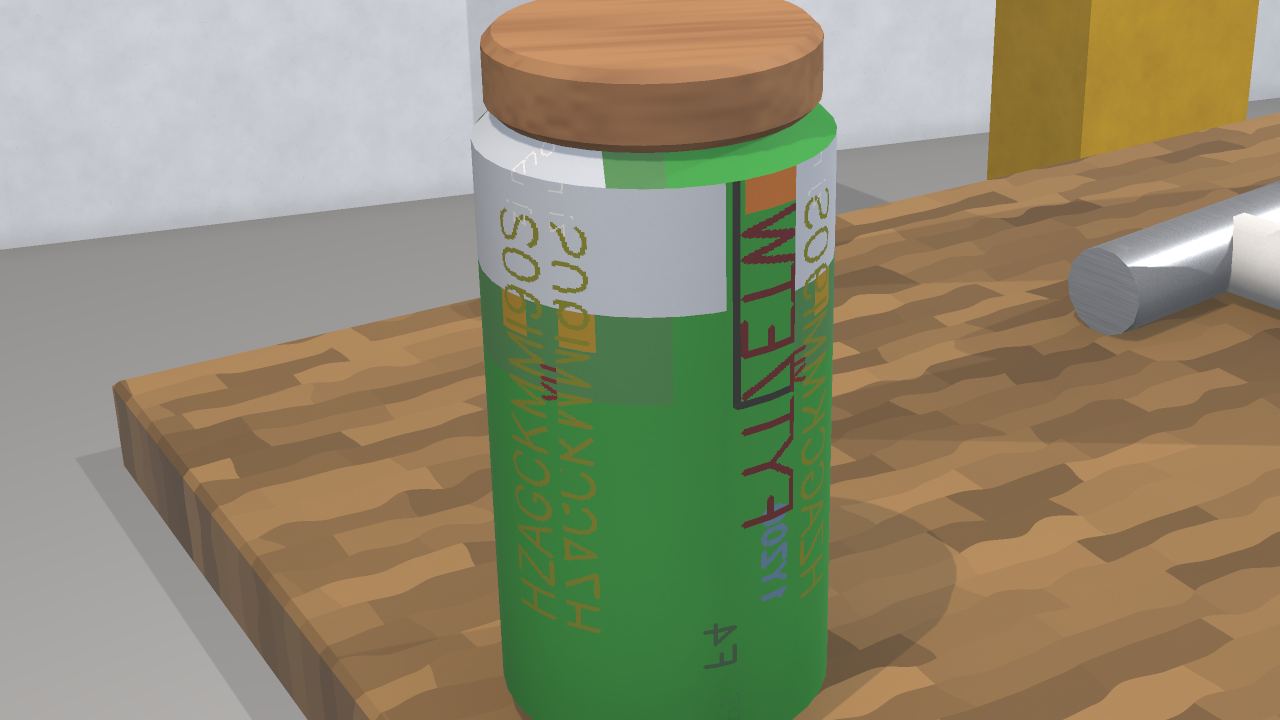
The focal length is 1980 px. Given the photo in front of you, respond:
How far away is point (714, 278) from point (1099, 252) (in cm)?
25.9

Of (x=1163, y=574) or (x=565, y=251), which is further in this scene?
(x=1163, y=574)

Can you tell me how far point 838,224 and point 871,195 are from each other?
228.9cm

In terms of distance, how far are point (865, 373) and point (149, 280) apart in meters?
2.26

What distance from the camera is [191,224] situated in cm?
288.2

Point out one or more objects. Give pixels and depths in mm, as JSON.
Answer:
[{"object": "jar", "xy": [658, 354], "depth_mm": 355}]

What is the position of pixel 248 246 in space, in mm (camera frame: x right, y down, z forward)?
(-556, -161, 2806)

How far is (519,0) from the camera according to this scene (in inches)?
113.71

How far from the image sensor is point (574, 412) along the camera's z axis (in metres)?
0.36

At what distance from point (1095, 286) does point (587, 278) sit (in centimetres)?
27.3

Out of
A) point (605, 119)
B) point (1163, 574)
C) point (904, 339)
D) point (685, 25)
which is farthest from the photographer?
point (904, 339)

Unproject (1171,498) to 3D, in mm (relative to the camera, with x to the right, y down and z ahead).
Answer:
(133, 35, 495)

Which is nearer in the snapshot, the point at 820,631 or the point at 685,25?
the point at 685,25

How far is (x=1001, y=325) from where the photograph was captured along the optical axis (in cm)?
59.4

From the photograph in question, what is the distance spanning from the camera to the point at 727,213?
347 millimetres

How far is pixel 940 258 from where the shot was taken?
0.65 meters

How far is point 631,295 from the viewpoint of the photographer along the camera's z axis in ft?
1.15

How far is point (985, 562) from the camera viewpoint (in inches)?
18.43
